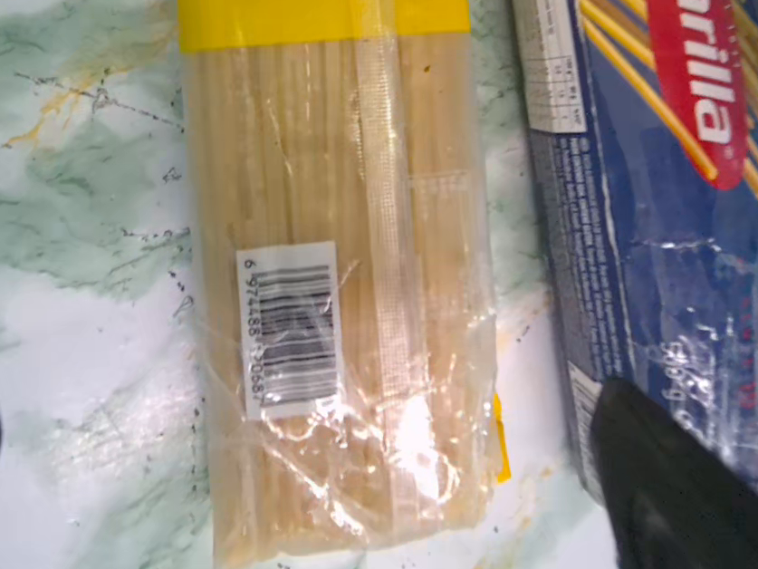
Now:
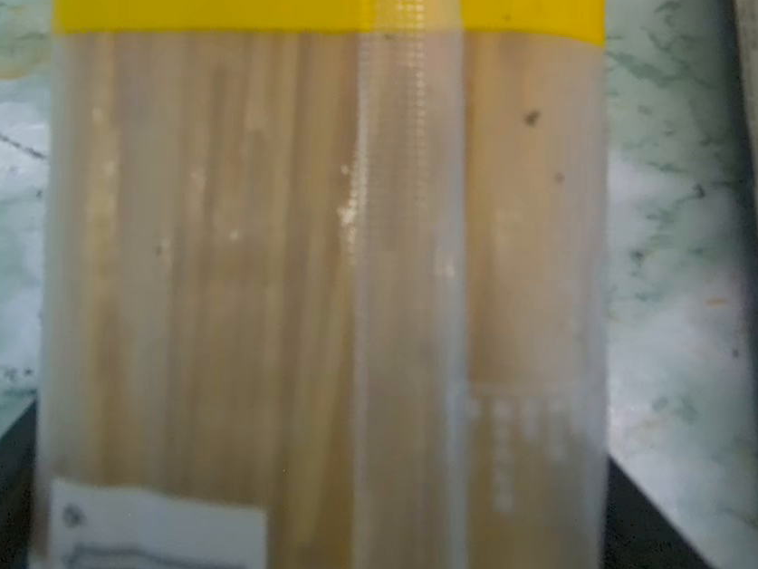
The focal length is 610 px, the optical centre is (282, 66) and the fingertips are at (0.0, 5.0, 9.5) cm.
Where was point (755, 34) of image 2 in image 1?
[520, 11]
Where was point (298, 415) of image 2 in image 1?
[343, 199]
